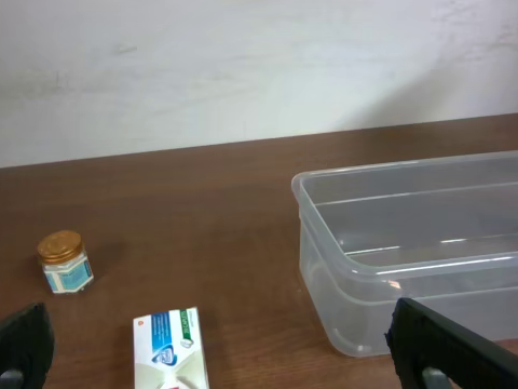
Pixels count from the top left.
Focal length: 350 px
Say whether the jar appears up or down from the box at column 169, row 351 in the image. Answer in JSON. -> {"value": "up"}
Going by the photo, to move the jar to where the box at column 169, row 351 is, would you go right or left? Answer in JSON. -> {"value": "right"}
On the screen, to get to the container at column 440, row 231, which vertical direction does the box at column 169, row 351 need to take? Answer in JSON. -> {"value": "up"}
Moving the jar toward the container at column 440, row 231: is that a move to the left or to the right in this view? Answer in JSON. -> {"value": "right"}
